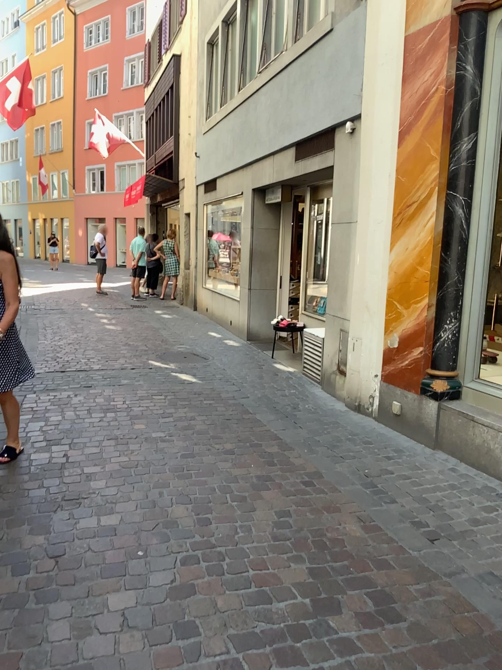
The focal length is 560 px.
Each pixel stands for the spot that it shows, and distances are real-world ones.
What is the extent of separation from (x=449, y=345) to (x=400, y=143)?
1553 mm

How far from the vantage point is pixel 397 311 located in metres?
4.30

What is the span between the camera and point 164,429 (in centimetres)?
423

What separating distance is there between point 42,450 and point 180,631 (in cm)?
204

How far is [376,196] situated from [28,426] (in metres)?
3.24

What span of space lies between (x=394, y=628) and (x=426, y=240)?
9.11 feet

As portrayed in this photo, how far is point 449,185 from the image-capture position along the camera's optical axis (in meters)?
4.00

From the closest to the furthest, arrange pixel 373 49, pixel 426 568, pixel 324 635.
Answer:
pixel 324 635 → pixel 426 568 → pixel 373 49

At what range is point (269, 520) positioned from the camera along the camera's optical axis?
289 cm

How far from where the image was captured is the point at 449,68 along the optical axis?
3869 mm

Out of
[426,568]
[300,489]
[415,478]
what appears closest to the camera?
[426,568]

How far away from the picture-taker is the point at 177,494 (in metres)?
3.13

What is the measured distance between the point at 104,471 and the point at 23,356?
88 centimetres

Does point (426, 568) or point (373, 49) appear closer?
point (426, 568)

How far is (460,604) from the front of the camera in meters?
2.28

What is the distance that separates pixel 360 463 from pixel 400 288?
54.5 inches

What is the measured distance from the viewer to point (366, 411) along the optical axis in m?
4.88

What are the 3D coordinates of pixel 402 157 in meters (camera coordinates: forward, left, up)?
(4.16, -1.12, 1.31)

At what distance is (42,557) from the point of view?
97.6 inches

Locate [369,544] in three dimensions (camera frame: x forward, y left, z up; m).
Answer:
(2.70, -0.57, -1.02)

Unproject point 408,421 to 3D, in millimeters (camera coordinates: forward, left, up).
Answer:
(4289, -1198, -679)

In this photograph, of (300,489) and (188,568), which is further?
(300,489)

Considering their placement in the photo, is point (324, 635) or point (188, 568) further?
point (188, 568)
